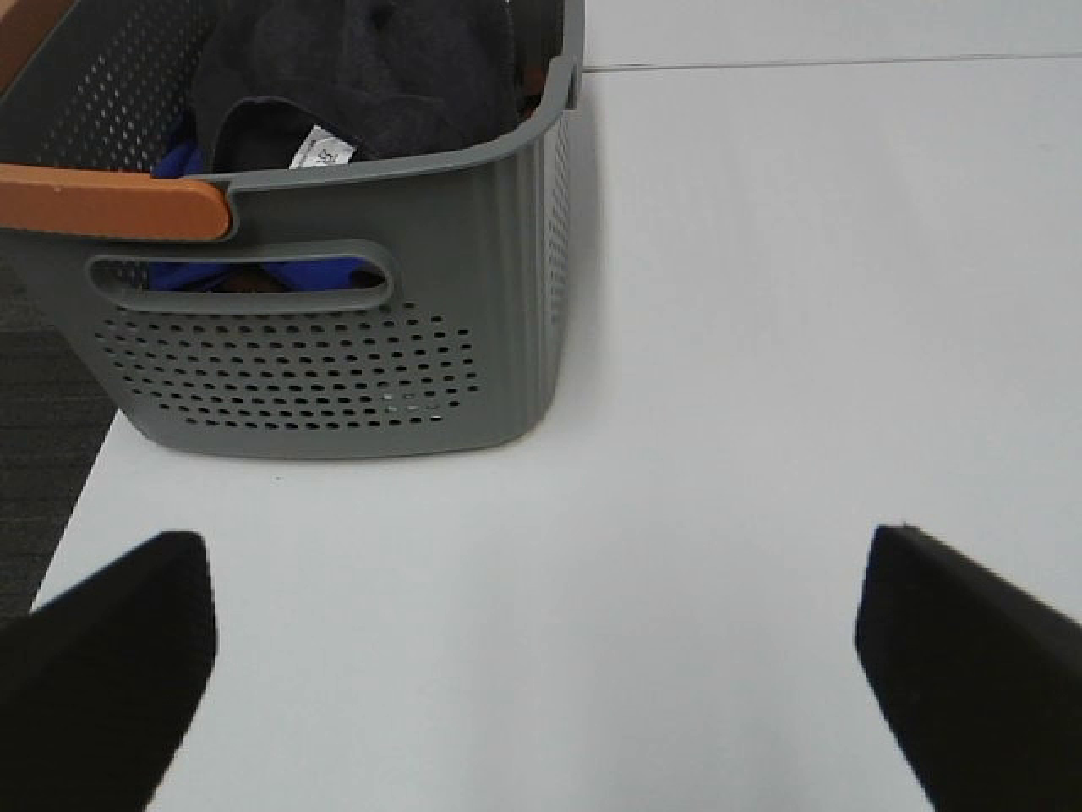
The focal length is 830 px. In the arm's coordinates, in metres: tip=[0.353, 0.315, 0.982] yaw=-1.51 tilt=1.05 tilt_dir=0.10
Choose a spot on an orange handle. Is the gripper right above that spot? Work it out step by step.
Orange handle: at (110, 203)
Going straight down, the gripper lands: below the image
Gap right in the image ≈ -0.153 m
Gap up in the image ≈ 0.182 m
Image right, in the arm's axes = (cos(yaw), sin(yaw)) = (cos(-1.51), sin(-1.51)) = (0.061, -0.998)
Image up, in the arm's axes = (-sin(yaw), cos(yaw)) = (0.998, 0.061)
Move = gap right * image right + gap up * image up = -0.153 * (0.061, -0.998) + 0.182 * (0.998, 0.061) = (0.172, 0.164) m
New position = tip + move = (0.353, 0.315) + (0.172, 0.164) = (0.525, 0.479) m
Length of the move = sqrt(0.172^2 + 0.164^2) = 0.238 m
Lined up (within 0.02 m)? 0.238 >= 0.02, so no
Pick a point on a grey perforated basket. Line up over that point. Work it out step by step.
Grey perforated basket: at (338, 362)
Going straight down, the gripper lands: below the image
Gap right in the image ≈ -0.096 m
Gap up in the image ≈ 0.187 m
Image right, in the arm's axes = (cos(yaw), sin(yaw)) = (cos(-1.51), sin(-1.51)) = (0.061, -0.998)
Image up, in the arm's axes = (-sin(yaw), cos(yaw)) = (0.998, 0.061)
Move = gap right * image right + gap up * image up = -0.096 * (0.061, -0.998) + 0.187 * (0.998, 0.061) = (0.181, 0.107) m
New position = tip + move = (0.353, 0.315) + (0.181, 0.107) = (0.534, 0.422) m
Length of the move = sqrt(0.181^2 + 0.107^2) = 0.210 m
Already lined up (within 0.02 m)? 0.210 >= 0.02, so no
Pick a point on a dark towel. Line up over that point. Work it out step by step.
Dark towel: at (372, 76)
Going straight down, the gripper lands: below the image
Gap right in the image ≈ -0.105 m
Gap up in the image ≈ 0.401 m
Image right, in the arm's axes = (cos(yaw), sin(yaw)) = (cos(-1.51), sin(-1.51)) = (0.061, -0.998)
Image up, in the arm's axes = (-sin(yaw), cos(yaw)) = (0.998, 0.061)
Move = gap right * image right + gap up * image up = -0.105 * (0.061, -0.998) + 0.401 * (0.998, 0.061) = (0.394, 0.129) m
New position = tip + move = (0.353, 0.315) + (0.394, 0.129) = (0.747, 0.444) m
Length of the move = sqrt(0.394^2 + 0.129^2) = 0.415 m
Already lined up (within 0.02 m)? 0.415 >= 0.02, so no
